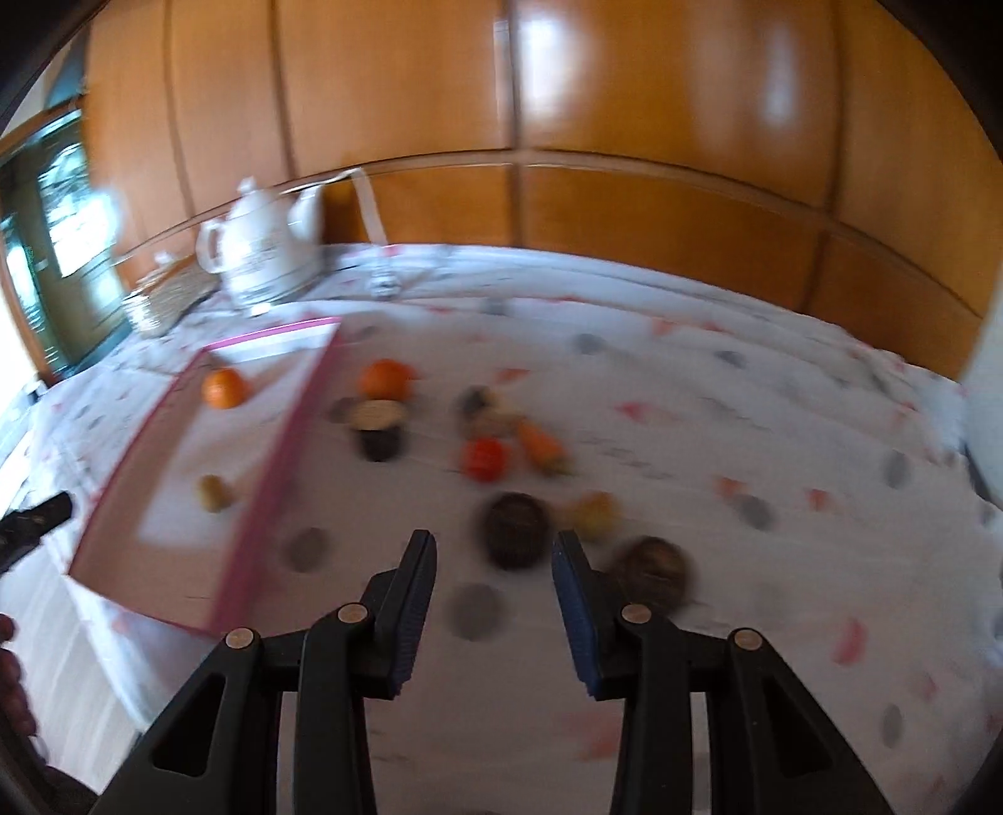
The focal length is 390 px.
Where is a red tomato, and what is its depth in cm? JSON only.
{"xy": [486, 456], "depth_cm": 22.1}
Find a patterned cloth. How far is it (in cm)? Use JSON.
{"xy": [792, 454], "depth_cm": 23.5}
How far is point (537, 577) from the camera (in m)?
0.187
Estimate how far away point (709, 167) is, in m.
0.295
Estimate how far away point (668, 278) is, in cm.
39.4
